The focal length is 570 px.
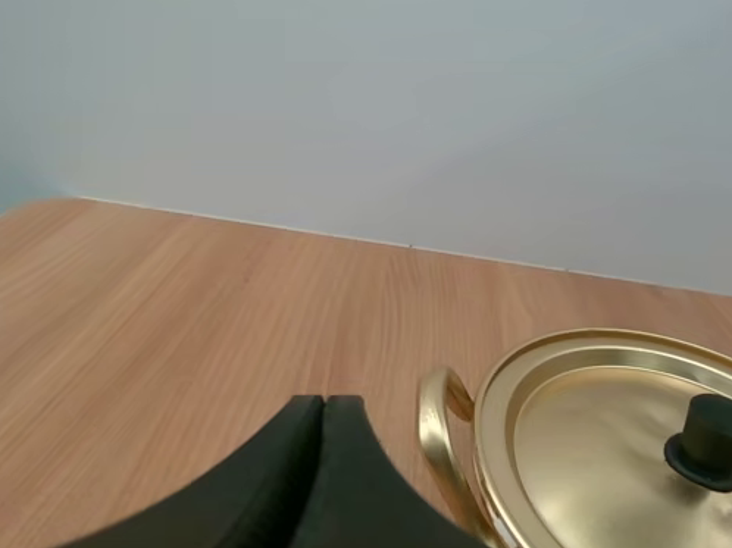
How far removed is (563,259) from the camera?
485mm

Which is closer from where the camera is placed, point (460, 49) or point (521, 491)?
point (521, 491)

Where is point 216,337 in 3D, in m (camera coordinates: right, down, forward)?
(-0.094, 0.040, 0.367)

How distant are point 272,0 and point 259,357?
0.822 ft

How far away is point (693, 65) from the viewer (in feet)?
1.279

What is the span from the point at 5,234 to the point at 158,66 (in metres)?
0.177

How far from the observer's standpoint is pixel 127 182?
50.4cm

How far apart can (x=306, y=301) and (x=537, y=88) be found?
229mm

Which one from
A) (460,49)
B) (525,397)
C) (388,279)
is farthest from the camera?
(388,279)

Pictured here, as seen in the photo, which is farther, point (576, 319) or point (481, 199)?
point (481, 199)

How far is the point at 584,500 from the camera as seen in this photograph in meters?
0.192

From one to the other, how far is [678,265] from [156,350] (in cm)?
41.3

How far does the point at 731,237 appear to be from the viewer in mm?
453

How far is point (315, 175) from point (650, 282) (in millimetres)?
302

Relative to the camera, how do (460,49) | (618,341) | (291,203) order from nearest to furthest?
1. (618,341)
2. (460,49)
3. (291,203)

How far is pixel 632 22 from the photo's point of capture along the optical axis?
1.251ft

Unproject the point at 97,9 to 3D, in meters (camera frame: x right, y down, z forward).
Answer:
(-0.197, -0.195, 0.426)

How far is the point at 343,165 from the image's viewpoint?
46.9cm

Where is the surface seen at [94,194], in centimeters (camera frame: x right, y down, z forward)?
(-24.0, -7.0, 51.5)

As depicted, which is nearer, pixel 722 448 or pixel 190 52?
pixel 722 448

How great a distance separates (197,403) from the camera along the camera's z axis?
0.315 metres

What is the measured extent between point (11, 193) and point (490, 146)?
16.71 inches

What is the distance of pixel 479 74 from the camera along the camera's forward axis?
0.414 meters
